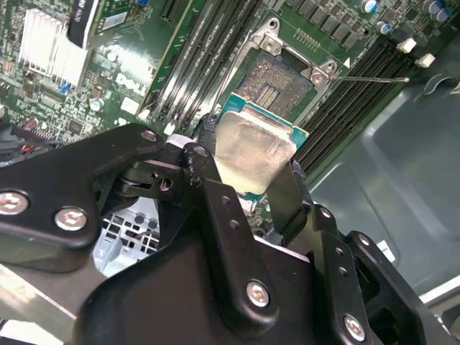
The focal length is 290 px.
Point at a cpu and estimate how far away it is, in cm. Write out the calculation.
Pixel: (258, 151)
Endpoints: (215, 131), (281, 167)
Apparent span = √((281 − 215)² + (167 − 131)²) = 75 px
Physical span ≈ 4.0 cm
Distance = focal length × physical span ÷ apparent span = 290 × 4.0 ÷ 75 = 15.5 cm
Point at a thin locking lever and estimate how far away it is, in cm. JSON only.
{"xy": [374, 80], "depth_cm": 22.6}
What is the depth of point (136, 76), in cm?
22.9
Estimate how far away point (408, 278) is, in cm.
15.9
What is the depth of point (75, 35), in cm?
15.0
